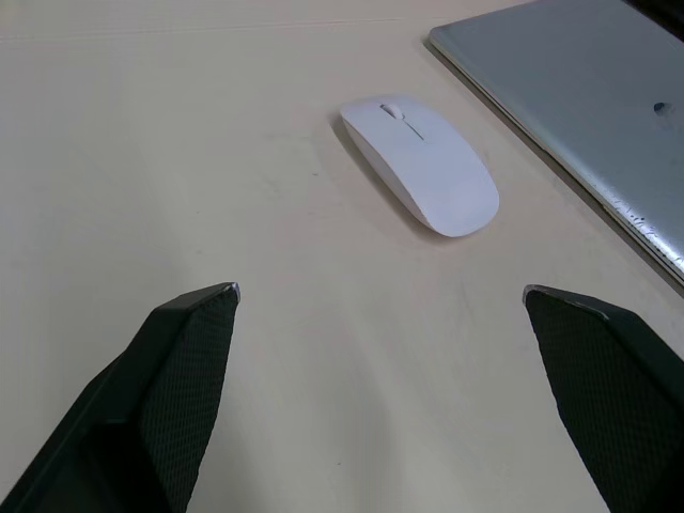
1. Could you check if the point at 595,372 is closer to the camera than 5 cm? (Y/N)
N
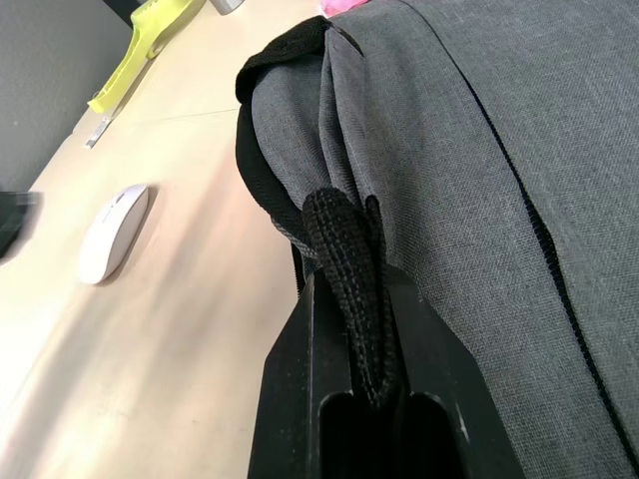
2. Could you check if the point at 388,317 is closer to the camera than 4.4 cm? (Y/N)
N
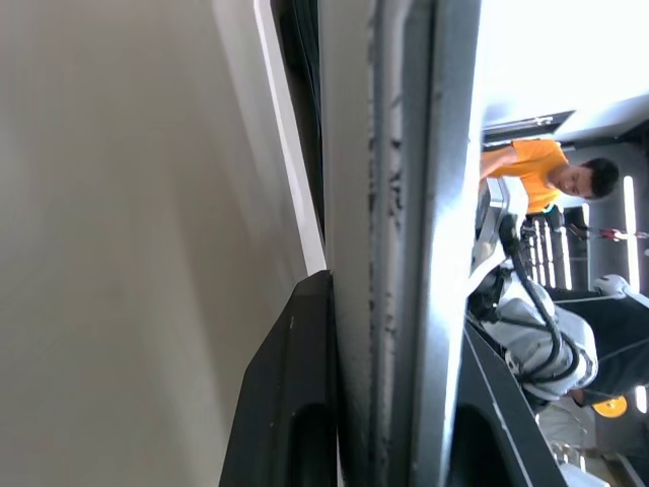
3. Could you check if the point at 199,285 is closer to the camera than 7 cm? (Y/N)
N
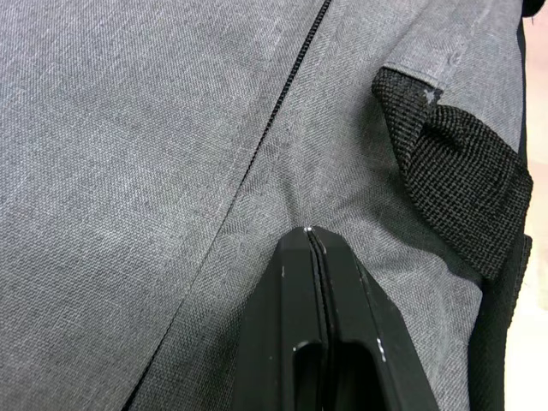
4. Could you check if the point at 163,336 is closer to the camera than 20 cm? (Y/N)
Y
